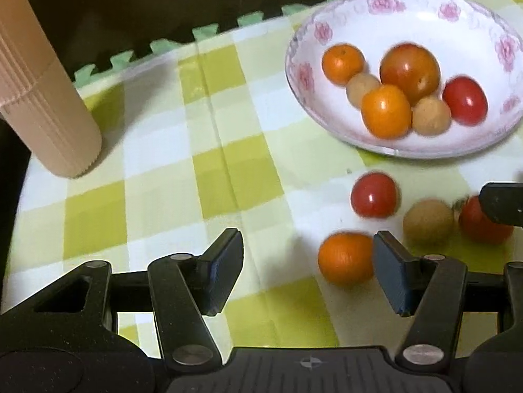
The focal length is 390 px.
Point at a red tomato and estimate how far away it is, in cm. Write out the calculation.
Position in the image: (373, 197)
Endpoints: (350, 195), (398, 195)
Size in the image = 398 - 350 = 48 px
Real size: about 2.8 cm
Depth = focal length * real size / size in the image = 390 * 2.8 / 48 = 22.8 cm
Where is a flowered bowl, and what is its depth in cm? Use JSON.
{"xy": [469, 41], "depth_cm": 30.4}
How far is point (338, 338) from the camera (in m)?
0.192
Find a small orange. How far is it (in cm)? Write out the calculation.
Position in the image: (344, 60)
Endpoints: (325, 76), (358, 49)
Size in the image = sqrt((358 - 325)^2 + (76 - 49)^2) = 43 px
Real size: about 3.2 cm
Depth = focal length * real size / size in the image = 390 * 3.2 / 43 = 29.0 cm
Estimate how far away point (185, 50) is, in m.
0.356
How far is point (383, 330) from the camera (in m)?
0.193
